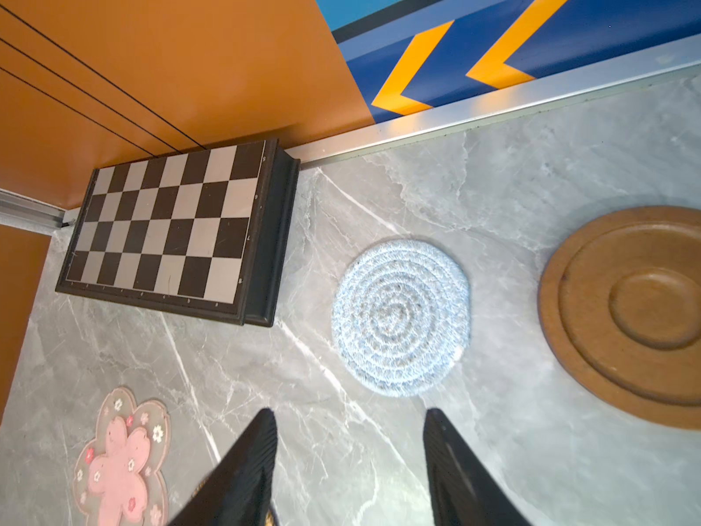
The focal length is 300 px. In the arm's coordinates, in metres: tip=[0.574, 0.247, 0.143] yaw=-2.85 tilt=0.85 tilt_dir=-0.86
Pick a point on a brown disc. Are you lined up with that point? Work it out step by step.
Brown disc: pixel (661, 282)
Going straight down, the gripper lands at: (426, 387)
Gap right in the picture ≈ 0.133 m
Gap up in the picture ≈ 0.057 m
Picture right, in the arm's axes = (cos(yaw), sin(yaw)) = (cos(-2.85), sin(-2.85)) = (-0.958, -0.287)
Picture up, in the arm's axes = (-sin(yaw), cos(yaw)) = (0.287, -0.958)
Move = gap right × picture right + gap up × picture up = 0.133 × (-0.958, -0.287) + 0.057 × (0.287, -0.958) = (-0.111, -0.093) m
New position = tip + move = (0.574, 0.247) + (-0.111, -0.093) = (0.463, 0.154) m
Length of the move = √((-0.111)² + (-0.093)²) = 0.145 m
Lined up (within 0.02 m)? 0.145 ≥ 0.02, so no
